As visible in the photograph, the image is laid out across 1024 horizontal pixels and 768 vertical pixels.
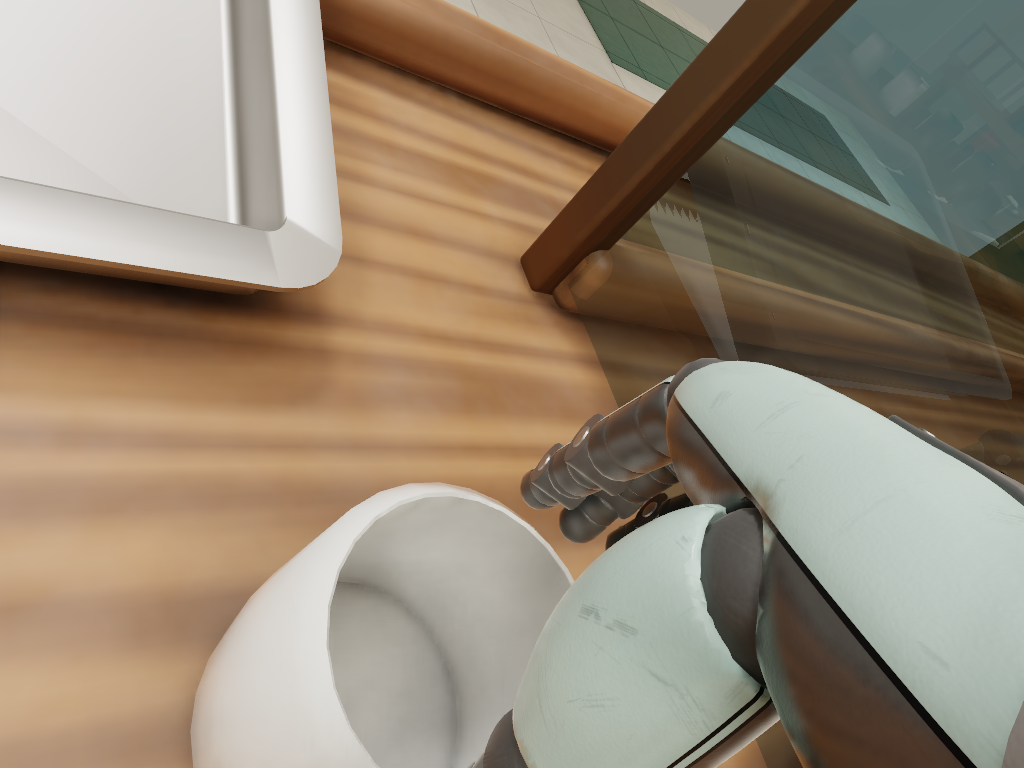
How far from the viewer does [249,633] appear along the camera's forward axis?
0.607ft

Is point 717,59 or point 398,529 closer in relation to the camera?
point 398,529

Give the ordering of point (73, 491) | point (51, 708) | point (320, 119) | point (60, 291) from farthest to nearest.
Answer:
point (320, 119)
point (60, 291)
point (73, 491)
point (51, 708)

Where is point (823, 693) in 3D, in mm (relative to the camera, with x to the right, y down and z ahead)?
(29, 29, 64)

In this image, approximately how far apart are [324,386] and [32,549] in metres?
0.13

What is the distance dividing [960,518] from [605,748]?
0.05m

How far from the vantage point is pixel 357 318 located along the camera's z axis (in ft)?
1.13

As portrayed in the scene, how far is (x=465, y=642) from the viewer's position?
25.9cm

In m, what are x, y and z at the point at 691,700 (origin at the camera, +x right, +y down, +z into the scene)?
(0.022, 0.038, 0.083)

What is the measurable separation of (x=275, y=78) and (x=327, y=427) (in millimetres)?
153

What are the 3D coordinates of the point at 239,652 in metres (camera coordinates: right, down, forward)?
(-0.073, 0.072, 0.185)

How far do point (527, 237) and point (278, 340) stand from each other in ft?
0.72

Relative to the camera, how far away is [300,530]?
266 mm

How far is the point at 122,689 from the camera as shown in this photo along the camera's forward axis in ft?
0.68

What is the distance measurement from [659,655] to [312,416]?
0.781 feet

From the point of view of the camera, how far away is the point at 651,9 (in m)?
5.03

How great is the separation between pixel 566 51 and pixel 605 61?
36.6 cm

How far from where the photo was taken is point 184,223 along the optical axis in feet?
0.82

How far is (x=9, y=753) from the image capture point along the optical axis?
0.18 meters

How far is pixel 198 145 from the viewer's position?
0.32 metres

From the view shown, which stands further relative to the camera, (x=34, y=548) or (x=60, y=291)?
(x=60, y=291)

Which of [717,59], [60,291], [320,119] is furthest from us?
[717,59]

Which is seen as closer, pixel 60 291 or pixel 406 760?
pixel 406 760
